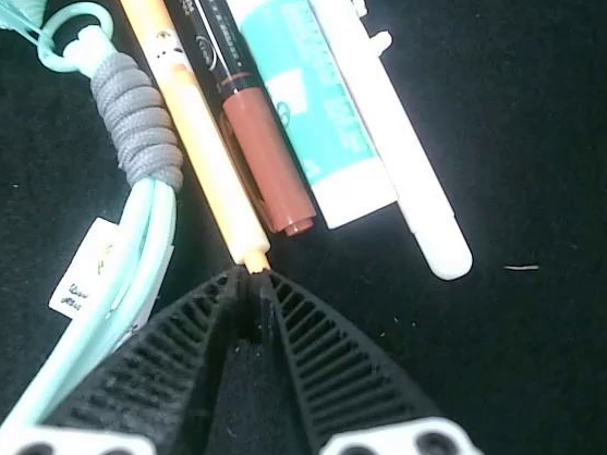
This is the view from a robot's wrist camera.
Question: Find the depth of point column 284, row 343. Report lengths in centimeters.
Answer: 10.2 centimeters

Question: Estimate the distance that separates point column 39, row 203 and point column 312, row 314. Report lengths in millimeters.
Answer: 89 millimeters

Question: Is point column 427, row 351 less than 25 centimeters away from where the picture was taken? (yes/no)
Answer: yes

